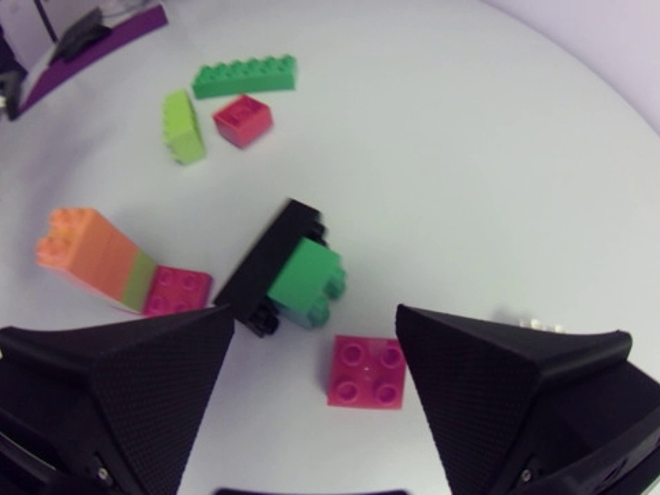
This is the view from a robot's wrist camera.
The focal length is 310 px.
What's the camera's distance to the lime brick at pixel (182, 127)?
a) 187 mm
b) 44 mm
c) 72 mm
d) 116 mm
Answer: a)
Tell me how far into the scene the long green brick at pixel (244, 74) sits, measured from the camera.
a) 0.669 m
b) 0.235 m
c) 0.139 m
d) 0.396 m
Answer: b)
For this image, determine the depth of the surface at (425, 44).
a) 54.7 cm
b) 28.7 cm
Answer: b)
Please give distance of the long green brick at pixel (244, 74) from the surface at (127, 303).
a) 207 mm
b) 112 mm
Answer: a)
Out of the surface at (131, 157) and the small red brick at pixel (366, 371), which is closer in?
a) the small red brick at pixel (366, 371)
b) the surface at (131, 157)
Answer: a)
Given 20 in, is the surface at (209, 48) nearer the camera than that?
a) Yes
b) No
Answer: a)
